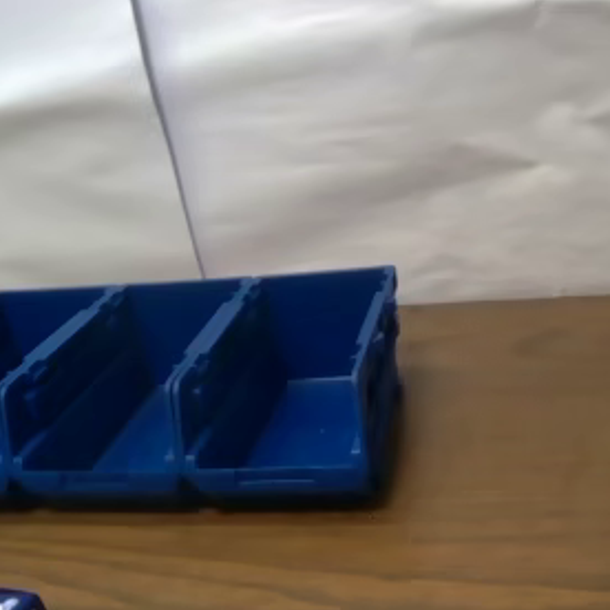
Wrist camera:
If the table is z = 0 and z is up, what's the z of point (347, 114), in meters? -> roughly 0.163m
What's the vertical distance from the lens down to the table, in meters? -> roughly 0.249m
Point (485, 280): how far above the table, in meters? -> roughly 0.027m
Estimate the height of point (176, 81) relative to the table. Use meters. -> roughly 0.196m
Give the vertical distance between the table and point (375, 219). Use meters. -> roughly 0.084m
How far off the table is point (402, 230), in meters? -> roughly 0.073m
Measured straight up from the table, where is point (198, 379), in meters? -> roughly 0.074m
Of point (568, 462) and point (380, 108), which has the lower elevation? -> point (568, 462)
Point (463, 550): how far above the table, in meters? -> roughly 0.000m
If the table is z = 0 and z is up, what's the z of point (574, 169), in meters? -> roughly 0.110m
